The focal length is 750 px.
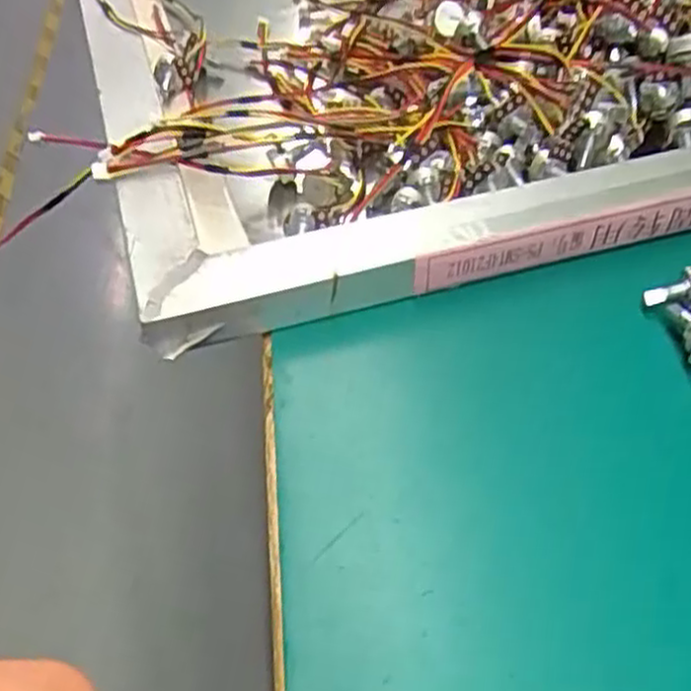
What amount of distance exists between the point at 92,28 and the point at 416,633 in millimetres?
402

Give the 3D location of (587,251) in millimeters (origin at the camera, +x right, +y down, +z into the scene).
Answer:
(101, -35, 333)

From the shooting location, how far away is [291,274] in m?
0.326

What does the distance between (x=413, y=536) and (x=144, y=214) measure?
0.186 meters

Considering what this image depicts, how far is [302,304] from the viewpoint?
0.305m

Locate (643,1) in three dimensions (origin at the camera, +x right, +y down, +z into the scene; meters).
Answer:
(0.132, -0.146, 0.377)

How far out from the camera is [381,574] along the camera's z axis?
230 mm

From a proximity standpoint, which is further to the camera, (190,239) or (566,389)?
(190,239)

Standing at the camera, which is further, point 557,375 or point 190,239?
point 190,239

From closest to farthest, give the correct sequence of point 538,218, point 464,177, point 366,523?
point 366,523
point 538,218
point 464,177

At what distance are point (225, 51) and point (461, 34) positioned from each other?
13.9 centimetres

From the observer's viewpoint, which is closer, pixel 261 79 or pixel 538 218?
pixel 538 218

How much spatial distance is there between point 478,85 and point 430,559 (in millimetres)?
228

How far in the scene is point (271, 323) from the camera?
308 millimetres

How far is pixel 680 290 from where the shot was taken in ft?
0.999

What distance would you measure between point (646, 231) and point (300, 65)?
218mm

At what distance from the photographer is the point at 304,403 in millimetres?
282

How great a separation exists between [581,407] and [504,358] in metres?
0.033

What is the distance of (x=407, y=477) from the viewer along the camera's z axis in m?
0.257

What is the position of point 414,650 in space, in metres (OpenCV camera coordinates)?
(0.020, 0.091, 0.211)

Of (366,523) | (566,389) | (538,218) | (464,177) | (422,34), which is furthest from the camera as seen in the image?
(422,34)

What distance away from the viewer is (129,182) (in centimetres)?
35.0

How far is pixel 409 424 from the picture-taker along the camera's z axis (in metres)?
0.275
